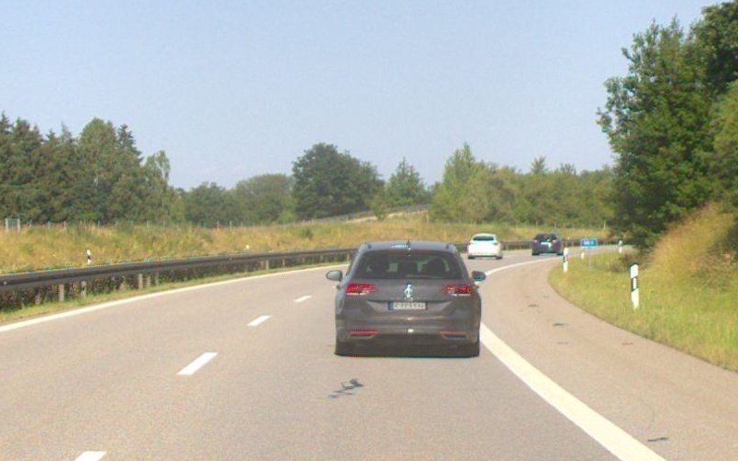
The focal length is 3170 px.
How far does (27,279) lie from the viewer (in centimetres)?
5623

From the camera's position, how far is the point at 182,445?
22.2 m

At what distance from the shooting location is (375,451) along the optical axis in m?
22.0

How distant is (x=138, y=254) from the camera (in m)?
75.4

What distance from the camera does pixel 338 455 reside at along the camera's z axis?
69.8 ft

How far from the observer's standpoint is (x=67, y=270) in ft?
200

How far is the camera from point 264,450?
2187 centimetres

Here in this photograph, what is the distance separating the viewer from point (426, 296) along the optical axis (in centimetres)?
3660

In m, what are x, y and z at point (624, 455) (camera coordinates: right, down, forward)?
(1.75, 1.53, 21.67)

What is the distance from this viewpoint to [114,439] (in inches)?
904
